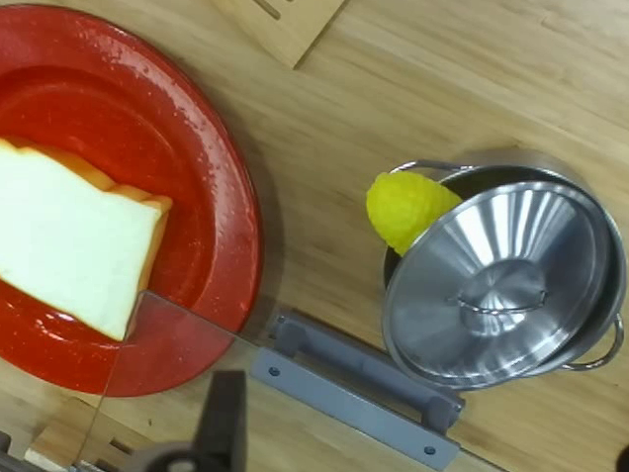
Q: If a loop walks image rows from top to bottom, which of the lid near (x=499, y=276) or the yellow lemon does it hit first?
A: The yellow lemon
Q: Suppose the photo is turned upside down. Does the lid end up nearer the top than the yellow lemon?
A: Yes
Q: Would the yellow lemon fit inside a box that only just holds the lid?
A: Yes
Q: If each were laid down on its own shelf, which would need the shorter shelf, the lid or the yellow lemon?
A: The yellow lemon
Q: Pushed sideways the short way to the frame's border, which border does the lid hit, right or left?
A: Right
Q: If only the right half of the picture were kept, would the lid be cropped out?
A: No
